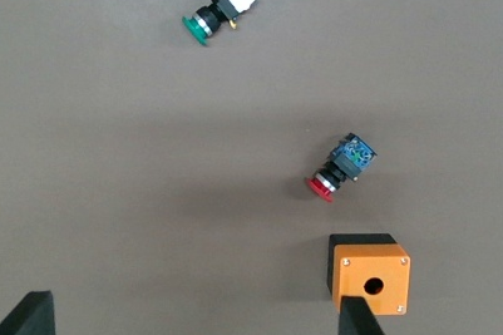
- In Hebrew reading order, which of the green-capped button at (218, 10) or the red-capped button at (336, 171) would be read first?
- The red-capped button
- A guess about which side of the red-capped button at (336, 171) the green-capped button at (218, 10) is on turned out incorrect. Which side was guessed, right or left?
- Right
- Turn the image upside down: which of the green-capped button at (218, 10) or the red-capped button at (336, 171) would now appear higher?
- The red-capped button
